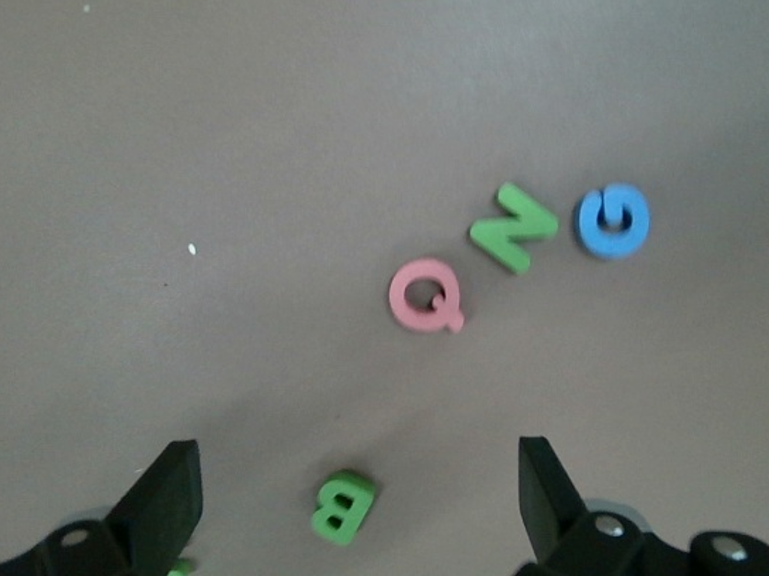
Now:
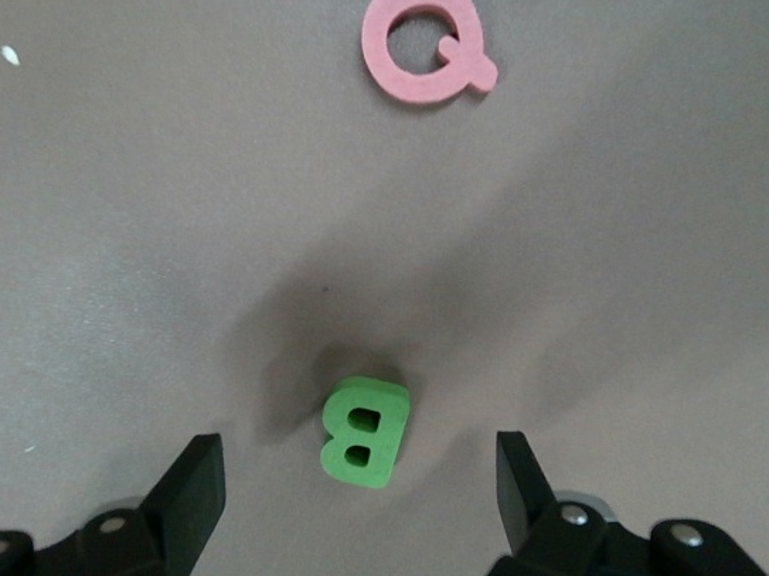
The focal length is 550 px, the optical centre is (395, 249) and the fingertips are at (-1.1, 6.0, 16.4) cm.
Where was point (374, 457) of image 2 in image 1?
[344, 525]
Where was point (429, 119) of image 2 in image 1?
[421, 339]
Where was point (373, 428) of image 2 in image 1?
[347, 508]
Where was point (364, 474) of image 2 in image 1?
[336, 535]
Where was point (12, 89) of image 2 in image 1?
[186, 269]
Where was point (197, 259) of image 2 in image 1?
[261, 391]
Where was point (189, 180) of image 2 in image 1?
[269, 347]
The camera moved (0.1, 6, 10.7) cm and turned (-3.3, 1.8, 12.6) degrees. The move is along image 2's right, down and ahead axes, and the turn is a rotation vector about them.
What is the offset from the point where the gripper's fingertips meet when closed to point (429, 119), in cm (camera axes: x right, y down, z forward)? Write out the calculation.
Match in image 1: (421, 339)
Lens distortion: small
Without the rotation = (421, 339) rotated by (3.3, -1.8, -12.6) degrees = (419, 301)
Parallax in y = 301 - 119 = 182 px
Pixels from centre = 301 - 249 = 52 px
Depth = (focal length · move down - pixels from centre · move ahead) / parallax = (550 · 6 - 52 · 10.7) / 182 = (3300 - 556.4) / 182 = 2743.6 / 182 = 15.1 cm
Right of the camera = (x - centre x) · depth / focal length = (429 - 395) · 15.1 / 550 = 0.9 cm
Down from the camera = (y - centre y) · depth / focal length = (119 - 249) · 15.1 / 550 = -3.6 cm
From the fingertips = (right, down, depth) - fingertips = (0.9, -3.6, 15.1) - (-1.1, 6.0, 16.4) = (2.0, -9.6, -1.3) cm
Is that point where the fingertips would close? no
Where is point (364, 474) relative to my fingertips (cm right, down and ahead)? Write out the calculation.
Match in image 1: (336, 535)
Lens distortion: small, but the parallax is too slight for a reliable depth
Estimated depth ≈ 16.2 cm
Right of the camera = (x - centre x) · depth / focal length = (364 - 395) · 16.2 / 550 = -0.9 cm
Down from the camera = (y - centre y) · depth / focal length = (474 - 249) · 16.2 / 550 = 6.6 cm
From the fingertips = (right, down, depth) - fingertips = (-0.9, 6.6, 16.2) - (-1.1, 6.0, 16.4) = (0.2, 0.6, -0.2) cm
Is that point where the fingertips would close? yes
